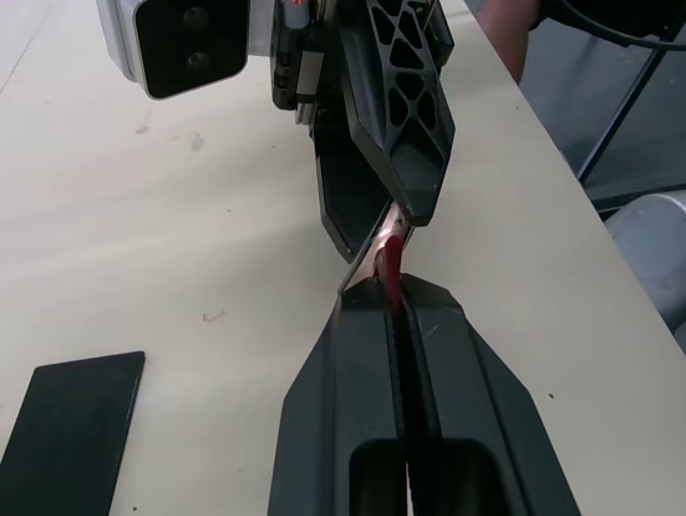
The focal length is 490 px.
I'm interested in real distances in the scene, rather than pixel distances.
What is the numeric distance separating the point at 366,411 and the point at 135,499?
170 mm

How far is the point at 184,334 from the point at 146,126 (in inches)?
7.75

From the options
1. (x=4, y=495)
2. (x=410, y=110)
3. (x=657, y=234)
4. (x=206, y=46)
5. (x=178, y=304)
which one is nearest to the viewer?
(x=410, y=110)

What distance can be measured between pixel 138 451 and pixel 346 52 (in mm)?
174

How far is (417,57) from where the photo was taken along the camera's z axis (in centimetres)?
13.3

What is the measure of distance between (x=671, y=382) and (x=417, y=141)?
5.28 inches

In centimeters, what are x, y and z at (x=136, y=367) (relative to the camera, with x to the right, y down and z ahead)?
(-9.4, 5.0, 22.6)

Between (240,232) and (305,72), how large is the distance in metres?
0.12

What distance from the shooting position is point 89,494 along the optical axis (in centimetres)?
19.1

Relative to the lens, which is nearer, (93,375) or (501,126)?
(93,375)

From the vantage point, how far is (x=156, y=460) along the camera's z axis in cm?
19.8

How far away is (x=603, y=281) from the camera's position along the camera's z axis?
0.673 feet

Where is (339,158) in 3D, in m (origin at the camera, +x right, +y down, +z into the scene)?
(-0.002, -0.040, 0.195)

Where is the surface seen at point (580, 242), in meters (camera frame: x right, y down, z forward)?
(0.108, -0.007, 0.219)

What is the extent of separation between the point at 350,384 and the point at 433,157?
0.250 ft

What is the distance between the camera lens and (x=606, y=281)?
0.20 meters

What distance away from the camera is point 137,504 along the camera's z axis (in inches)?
7.44

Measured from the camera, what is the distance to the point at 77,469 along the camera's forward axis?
198 millimetres

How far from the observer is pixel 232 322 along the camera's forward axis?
23.2cm

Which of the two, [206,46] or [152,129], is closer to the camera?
[206,46]

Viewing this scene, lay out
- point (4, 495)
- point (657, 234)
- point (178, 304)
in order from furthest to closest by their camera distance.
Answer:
point (657, 234), point (178, 304), point (4, 495)

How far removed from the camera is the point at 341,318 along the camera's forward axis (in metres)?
0.07

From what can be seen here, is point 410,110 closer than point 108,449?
Yes
